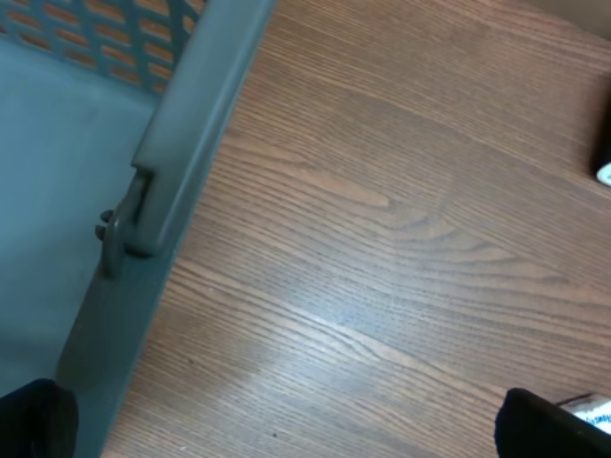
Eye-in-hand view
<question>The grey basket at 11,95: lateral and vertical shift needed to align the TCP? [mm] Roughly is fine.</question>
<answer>230 millimeters to the left / 24 millimeters up</answer>
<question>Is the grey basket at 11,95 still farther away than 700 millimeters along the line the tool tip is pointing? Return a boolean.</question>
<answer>False</answer>
